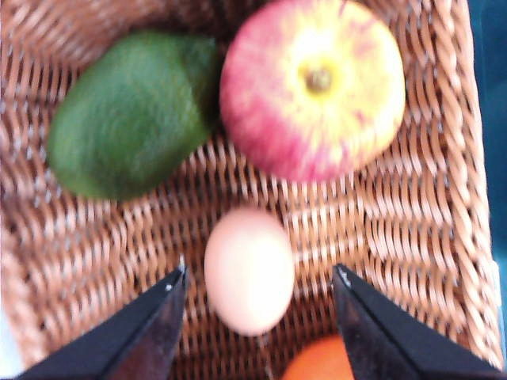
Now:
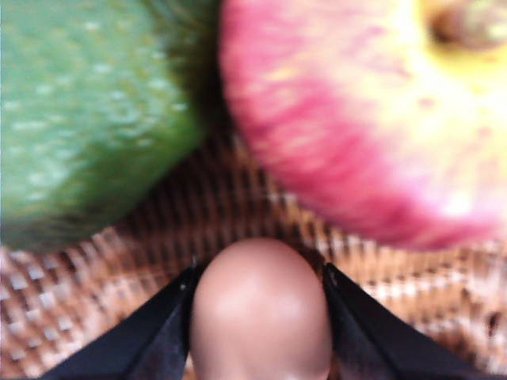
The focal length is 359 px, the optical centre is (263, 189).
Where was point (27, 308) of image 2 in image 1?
[83, 255]
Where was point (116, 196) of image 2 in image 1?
[159, 168]
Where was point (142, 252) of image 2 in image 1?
[157, 227]
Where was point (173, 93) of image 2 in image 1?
[193, 112]
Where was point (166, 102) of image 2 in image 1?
[190, 117]
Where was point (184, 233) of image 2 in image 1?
[186, 213]
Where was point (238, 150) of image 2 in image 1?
[223, 156]
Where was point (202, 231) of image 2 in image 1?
[199, 212]
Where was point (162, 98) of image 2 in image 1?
[188, 115]
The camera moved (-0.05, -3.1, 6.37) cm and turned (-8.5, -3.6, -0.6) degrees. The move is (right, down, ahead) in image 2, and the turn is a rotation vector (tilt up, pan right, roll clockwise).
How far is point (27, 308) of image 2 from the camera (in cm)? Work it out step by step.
Same point in image 1: (83, 255)
Lens distortion: small
Corrected for the turn = (83, 255) rotated by (8.5, 3.6, 0.6) degrees = (113, 198)
Parallax in y = 198 - 308 = -110 px
Pixels from centre = 198 - 189 = 9 px
Depth = (focal length * move down - pixels from centre * move ahead) / parallax = (359 * (-3.1) - 9 * 6.37) / (-110) = (-1112.9 - 57.33) / (-110) = -1170.23 / (-110) = 10.6 cm
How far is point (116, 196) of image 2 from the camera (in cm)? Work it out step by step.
Same point in image 1: (159, 168)
Lens distortion: small
Corrected for the turn = (159, 168) rotated by (8.5, 3.6, 0.6) degrees = (182, 113)
Parallax in y = 113 - 196 = -83 px
Pixels from centre = 113 - 189 = -76 px
Depth = (focal length * move down - pixels from centre * move ahead) / parallax = (359 * (-3.1) - (-76) * 6.37) / (-83) = (-1112.9 - (-484.12)) / (-83) = -628.78 / (-83) = 7.6 cm
